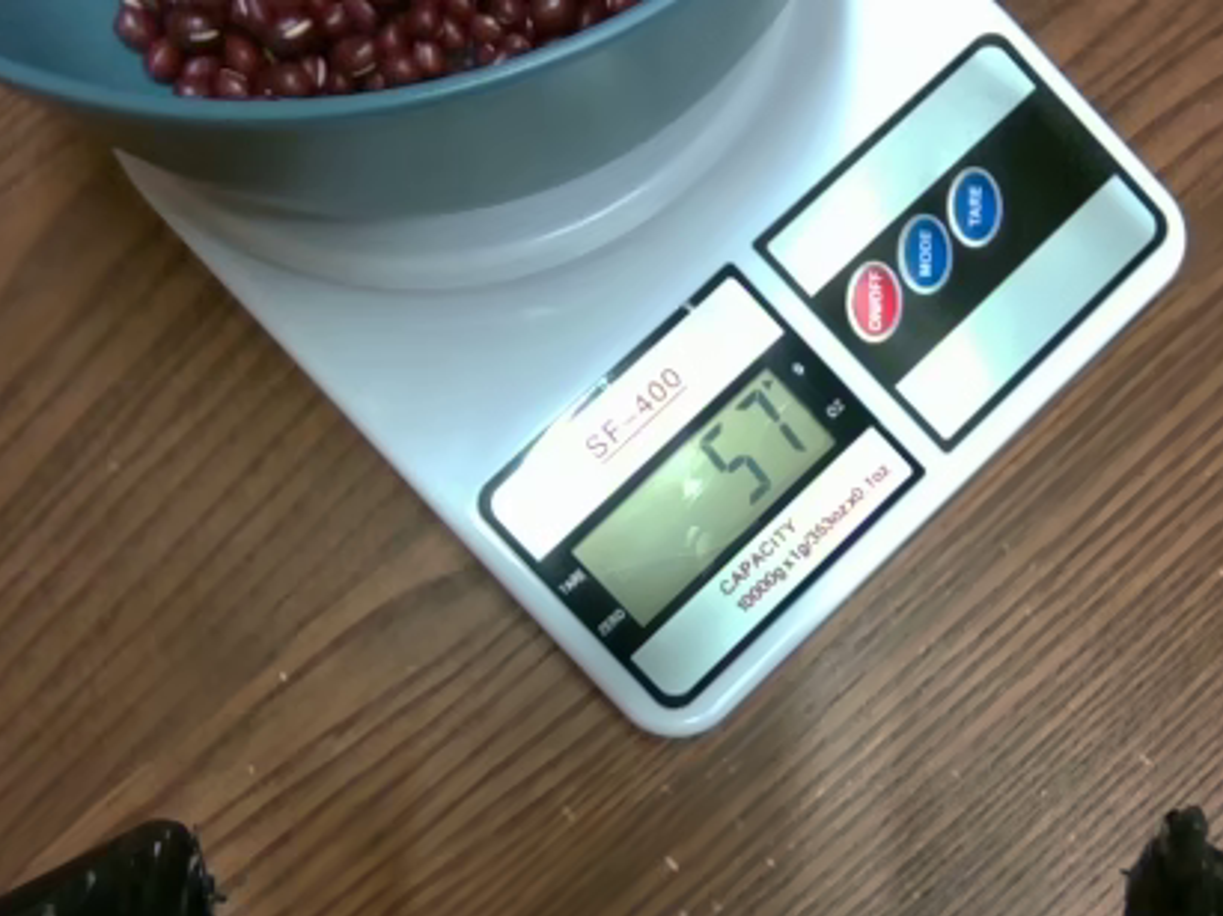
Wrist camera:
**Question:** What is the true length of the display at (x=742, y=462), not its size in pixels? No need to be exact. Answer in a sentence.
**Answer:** A ruler laid along the display at (x=742, y=462) would read about 5cm.

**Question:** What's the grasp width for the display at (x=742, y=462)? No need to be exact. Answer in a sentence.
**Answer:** The true width of the display at (x=742, y=462) is 2cm.

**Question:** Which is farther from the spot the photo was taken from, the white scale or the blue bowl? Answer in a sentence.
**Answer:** Measured from the camera, the farther of the white scale and the blue bowl is the white scale.

